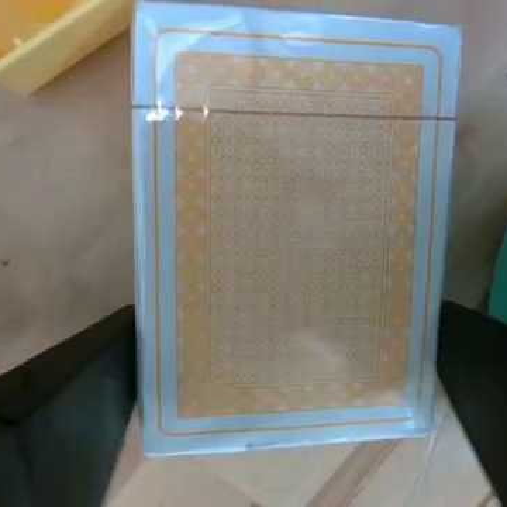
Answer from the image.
**Question:** To get my fingers lined up with the pale yellow bin at (x=26, y=37), which way and how far do I move sideways (cm)?
**Answer:** 5.1 to the left

**Question:** Need depth of the pale yellow bin at (x=26, y=37) from the camera. Report lengths in cm. Just the number.
**Answer:** 8.0

**Question:** wrist view, fingers at the pale yellow bin at (x=26, y=37), up or down?
**Answer:** up

